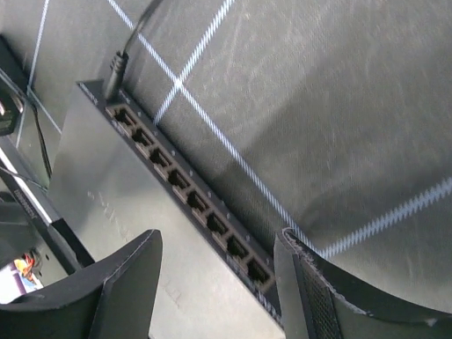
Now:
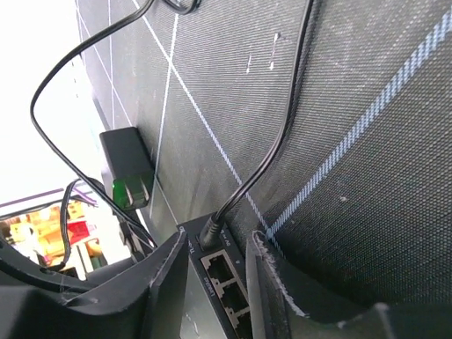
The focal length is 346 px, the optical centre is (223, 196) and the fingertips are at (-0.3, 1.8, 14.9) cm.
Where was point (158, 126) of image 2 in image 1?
[38, 20]
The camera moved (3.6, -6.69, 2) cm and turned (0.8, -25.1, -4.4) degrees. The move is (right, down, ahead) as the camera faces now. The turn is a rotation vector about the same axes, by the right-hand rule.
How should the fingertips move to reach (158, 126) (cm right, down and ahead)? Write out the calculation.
Match in image 1: (38, 20)
Lens distortion: small
Corrected for the turn = (38, 20) rotated by (-0.8, 25.1, 4.4) degrees = (217, 38)
Parallax in y = 38 - 126 = -88 px
Pixels from centre = 38 - 196 = -158 px
Depth = (focal length · move down - pixels from centre · move ahead) / parallax = (346 · (-6.69) - (-158) · 2) / (-88) = (-2314.74 - (-316)) / (-88) = -1998.74 / (-88) = 22.7 cm
Right of the camera = (x - centre x) · depth / focal length = (158 - 223) · 22.7 / 346 = -4.3 cm
Down from the camera = (y - centre y) · depth / focal length = (126 - 196) · 22.7 / 346 = -4.6 cm
From the fingertips = (right, down, depth) - fingertips = (-4.3, -4.6, 22.7) - (-0.3, 1.8, 14.9) = (-4.0, -6.4, 7.8) cm
Between the fingers? no
